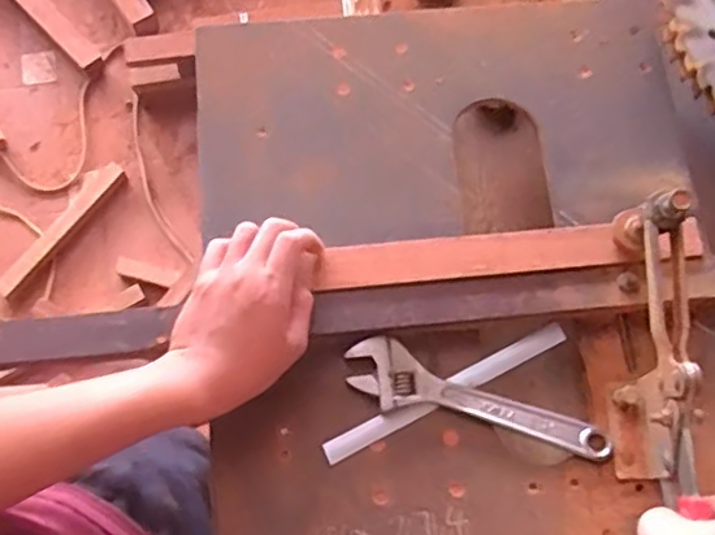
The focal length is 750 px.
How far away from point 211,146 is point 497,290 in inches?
10.34

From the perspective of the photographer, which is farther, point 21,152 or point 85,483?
point 21,152

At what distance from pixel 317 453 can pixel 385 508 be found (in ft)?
0.201

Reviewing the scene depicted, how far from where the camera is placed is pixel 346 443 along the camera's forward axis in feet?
1.785

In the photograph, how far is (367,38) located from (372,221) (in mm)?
168

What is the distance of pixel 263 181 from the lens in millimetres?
627

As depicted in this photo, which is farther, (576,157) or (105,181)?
(105,181)

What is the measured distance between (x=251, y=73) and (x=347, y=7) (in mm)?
120

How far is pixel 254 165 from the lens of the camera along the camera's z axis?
626 mm

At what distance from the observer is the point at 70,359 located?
0.539 meters

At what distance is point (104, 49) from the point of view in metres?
1.650

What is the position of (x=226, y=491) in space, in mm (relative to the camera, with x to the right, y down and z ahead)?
(-92, 158, 531)

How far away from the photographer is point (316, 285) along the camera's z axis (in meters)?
0.548

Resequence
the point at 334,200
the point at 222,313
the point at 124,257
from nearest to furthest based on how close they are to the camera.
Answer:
the point at 222,313 < the point at 334,200 < the point at 124,257

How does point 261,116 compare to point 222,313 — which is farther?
point 261,116

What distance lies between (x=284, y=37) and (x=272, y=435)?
1.091ft

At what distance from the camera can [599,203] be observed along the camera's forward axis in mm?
602

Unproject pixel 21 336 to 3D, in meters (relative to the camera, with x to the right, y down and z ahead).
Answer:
(-0.238, 0.049, 0.532)

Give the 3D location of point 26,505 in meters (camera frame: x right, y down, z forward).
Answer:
(-0.214, 0.154, 0.487)

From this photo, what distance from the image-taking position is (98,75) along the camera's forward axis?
5.202 ft

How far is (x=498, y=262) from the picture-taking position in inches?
22.17

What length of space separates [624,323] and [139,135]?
1.223 meters

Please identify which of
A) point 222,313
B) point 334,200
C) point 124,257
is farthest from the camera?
point 124,257
